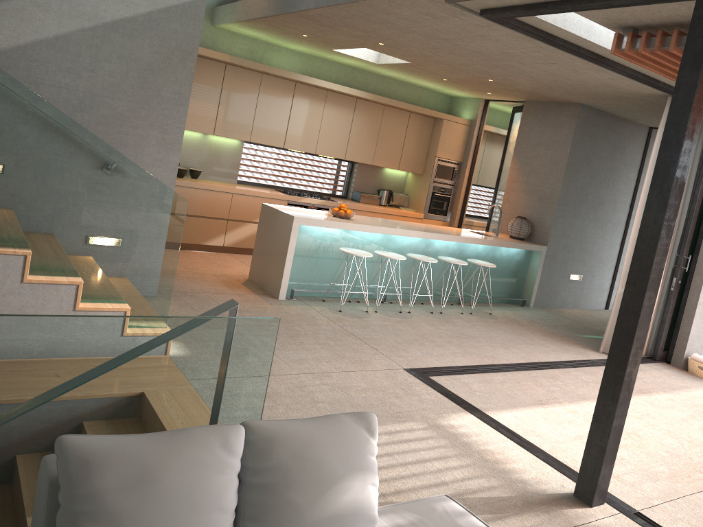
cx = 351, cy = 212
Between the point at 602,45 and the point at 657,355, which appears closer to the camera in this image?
the point at 602,45

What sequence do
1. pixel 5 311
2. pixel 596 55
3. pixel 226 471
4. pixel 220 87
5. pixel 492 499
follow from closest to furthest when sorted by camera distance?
1. pixel 226 471
2. pixel 492 499
3. pixel 5 311
4. pixel 596 55
5. pixel 220 87

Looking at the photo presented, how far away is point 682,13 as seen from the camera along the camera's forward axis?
3.88 meters

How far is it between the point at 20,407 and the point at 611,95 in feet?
23.3

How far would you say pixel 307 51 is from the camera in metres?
8.70

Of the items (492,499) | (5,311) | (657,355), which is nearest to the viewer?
(492,499)

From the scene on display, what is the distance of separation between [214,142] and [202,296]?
10.2ft

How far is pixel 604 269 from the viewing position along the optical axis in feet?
31.1

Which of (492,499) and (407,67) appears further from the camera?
(407,67)

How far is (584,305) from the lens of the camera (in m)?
9.38

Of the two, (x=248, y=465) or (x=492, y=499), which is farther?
(x=492, y=499)

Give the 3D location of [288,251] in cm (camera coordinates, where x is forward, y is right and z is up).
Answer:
(634, -66, -41)

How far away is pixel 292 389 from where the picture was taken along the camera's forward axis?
417cm

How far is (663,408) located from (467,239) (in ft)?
9.88

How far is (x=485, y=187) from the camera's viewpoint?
11.7 metres

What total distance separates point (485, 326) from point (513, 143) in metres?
3.92

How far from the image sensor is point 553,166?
342 inches

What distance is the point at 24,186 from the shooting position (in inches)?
146

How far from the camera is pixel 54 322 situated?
6.34 feet

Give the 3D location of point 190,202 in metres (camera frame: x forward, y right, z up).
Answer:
(7.78, -2.06, 0.13)

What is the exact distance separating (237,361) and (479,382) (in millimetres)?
3305

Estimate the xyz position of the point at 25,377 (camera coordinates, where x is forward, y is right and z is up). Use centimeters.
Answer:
(192, -103, -52)

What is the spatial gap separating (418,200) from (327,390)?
6139mm
